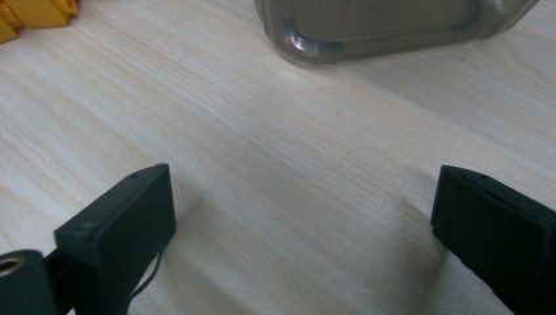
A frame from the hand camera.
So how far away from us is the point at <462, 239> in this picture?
3.0 in
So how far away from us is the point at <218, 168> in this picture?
4.3 in
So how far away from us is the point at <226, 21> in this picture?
5.8 in
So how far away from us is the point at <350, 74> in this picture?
5.1 in
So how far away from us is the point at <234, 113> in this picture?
4.7 in
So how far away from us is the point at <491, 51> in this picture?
5.4 in
